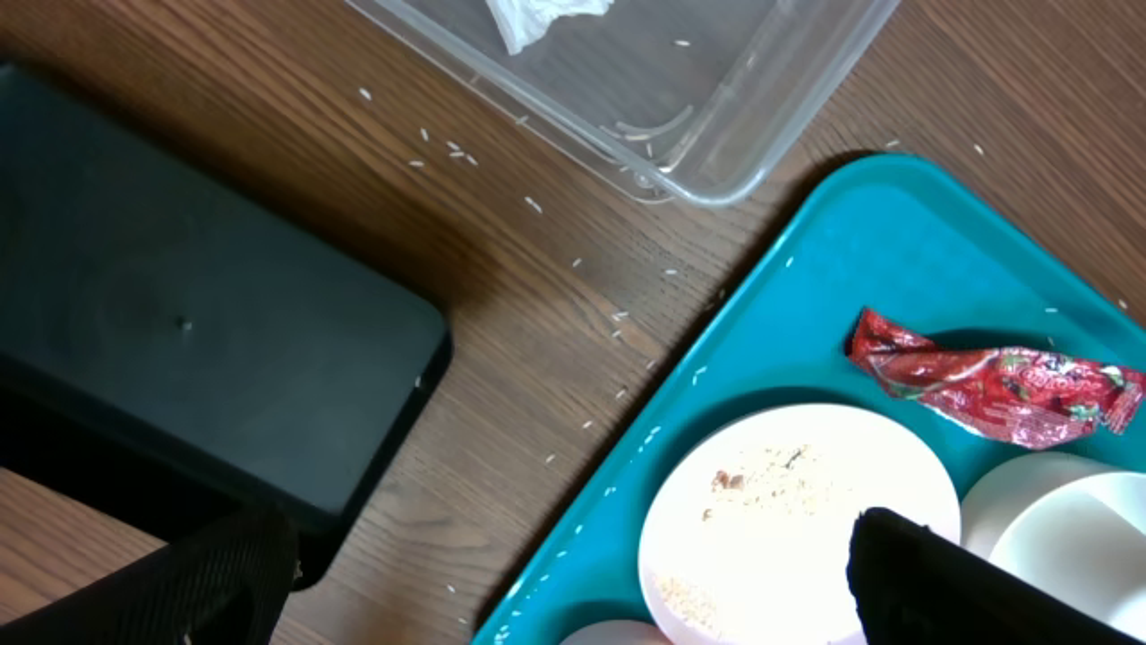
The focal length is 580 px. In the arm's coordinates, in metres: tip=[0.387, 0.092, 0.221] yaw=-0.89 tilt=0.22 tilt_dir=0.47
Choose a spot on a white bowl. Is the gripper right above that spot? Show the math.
White bowl: pixel (801, 602)
Spot straight below the gripper: (553, 287)
Error right in the picture ≈ 0.154 m
Error up in the picture ≈ -0.197 m
Picture right, in the arm's axes = (cos(yaw), sin(yaw)) = (cos(-0.89), sin(-0.89)) = (0.629, -0.777)
Picture up, in the arm's axes = (-sin(yaw), cos(yaw)) = (0.777, 0.629)
Move = error right × picture right + error up × picture up = 0.154 × (0.629, -0.777) + (-0.197) × (0.777, 0.629) = (-0.056, -0.244) m
New position = tip + move = (0.387, 0.092) + (-0.056, -0.244) = (0.331, -0.152) m
Length of the move = √((-0.056)² + (-0.244)²) = 0.250 m
Lined up (within 0.02 m)? 0.250 ≥ 0.02, so no
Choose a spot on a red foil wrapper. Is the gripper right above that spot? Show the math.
Red foil wrapper: pixel (1032, 396)
Spot straight below the gripper: (553, 287)
Error right in the picture ≈ 0.248 m
Error up in the picture ≈ -0.049 m
Picture right, in the arm's axes = (cos(yaw), sin(yaw)) = (cos(-0.89), sin(-0.89)) = (0.629, -0.777)
Picture up, in the arm's axes = (-sin(yaw), cos(yaw)) = (0.777, 0.629)
Move = error right × picture right + error up × picture up = 0.248 × (0.629, -0.777) + (-0.049) × (0.777, 0.629) = (0.118, -0.224) m
New position = tip + move = (0.387, 0.092) + (0.118, -0.224) = (0.505, -0.132) m
Length of the move = √(0.118² + (-0.224)²) = 0.253 m
Lined up (within 0.02 m)? 0.253 ≥ 0.02, so no
